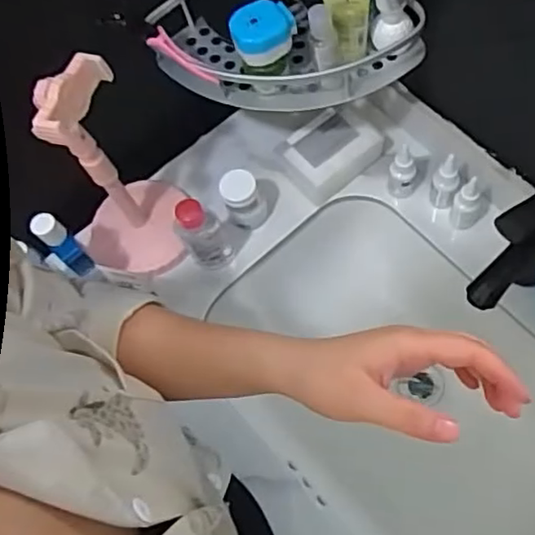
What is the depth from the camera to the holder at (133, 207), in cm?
60.2
